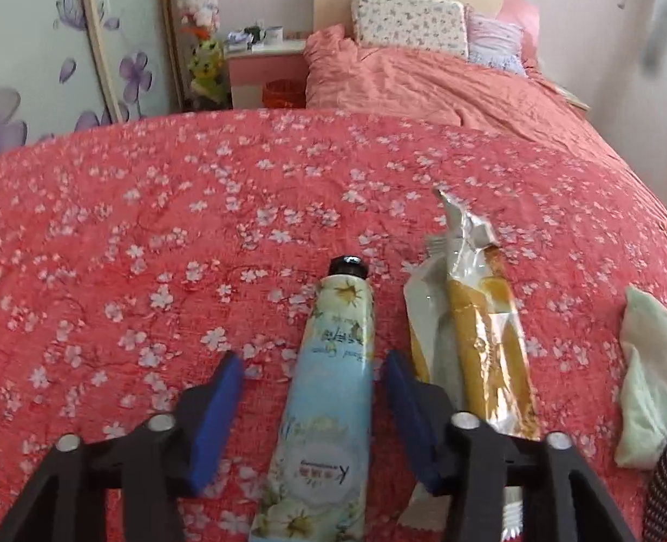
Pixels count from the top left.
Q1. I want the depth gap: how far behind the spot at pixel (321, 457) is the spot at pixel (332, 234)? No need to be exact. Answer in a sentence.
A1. The depth of the spot at pixel (332, 234) exceeds that of the spot at pixel (321, 457) by 8 cm.

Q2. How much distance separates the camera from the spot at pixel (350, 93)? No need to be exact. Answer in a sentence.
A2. The spot at pixel (350, 93) is at a depth of 96 cm.

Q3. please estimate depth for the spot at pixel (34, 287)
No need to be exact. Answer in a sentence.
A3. The spot at pixel (34, 287) lies at roughly 14 cm from the camera.

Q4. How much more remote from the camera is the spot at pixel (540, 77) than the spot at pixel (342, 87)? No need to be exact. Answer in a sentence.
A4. In this image, the spot at pixel (540, 77) is behind the spot at pixel (342, 87) by roughly 53 cm.

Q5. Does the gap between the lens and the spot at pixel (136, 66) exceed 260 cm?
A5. no

